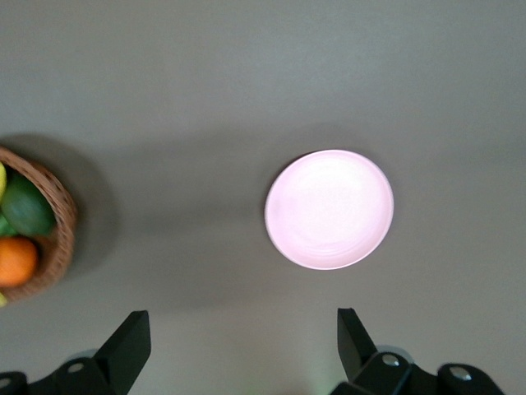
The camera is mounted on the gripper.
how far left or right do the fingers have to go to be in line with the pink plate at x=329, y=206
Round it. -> My estimate is 0.12 m to the right.
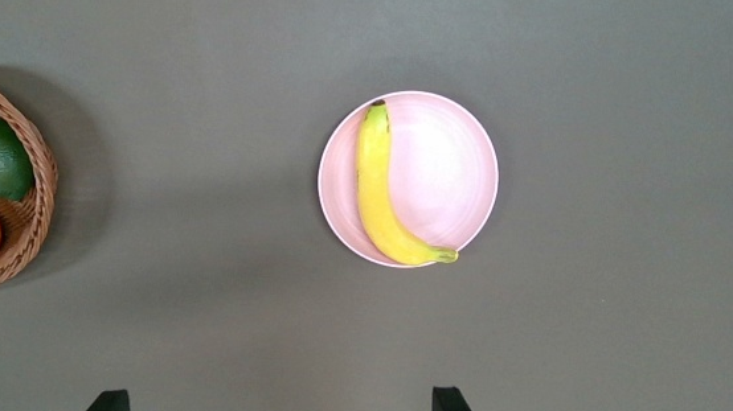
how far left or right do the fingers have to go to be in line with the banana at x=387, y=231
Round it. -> My estimate is 0.09 m to the right.
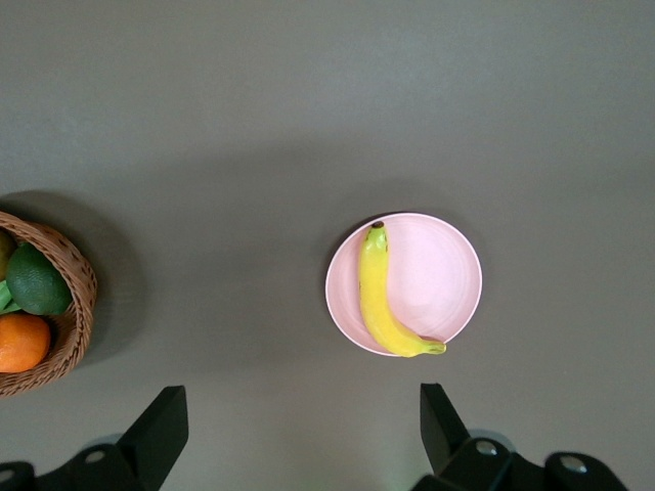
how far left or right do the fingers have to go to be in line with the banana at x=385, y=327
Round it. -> My estimate is 0.08 m to the right.
